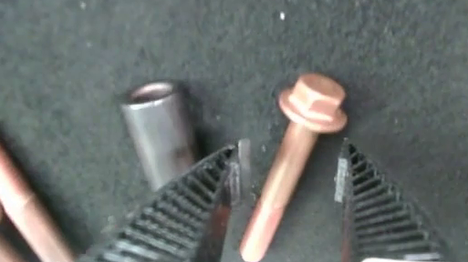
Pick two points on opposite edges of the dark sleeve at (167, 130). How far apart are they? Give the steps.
Actual span ≈ 2.0 cm
Opposite edges: (134, 143), (197, 119)
Span in pixels = √((197 − 134)² + (143 − 119)²) = 67 px
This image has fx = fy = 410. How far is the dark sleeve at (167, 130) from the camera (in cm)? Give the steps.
Distance from the camera = focal length × actual span / span in pixels = 410 × 2.0 / 67 = 12.2 cm
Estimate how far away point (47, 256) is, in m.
0.150
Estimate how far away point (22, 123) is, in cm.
12.8
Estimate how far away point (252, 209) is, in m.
0.145
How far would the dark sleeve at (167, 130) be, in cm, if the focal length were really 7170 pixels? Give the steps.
Distance from the camera = focal length × actual span / span in pixels = 7170 × 2.0 / 67 = 214.0 cm
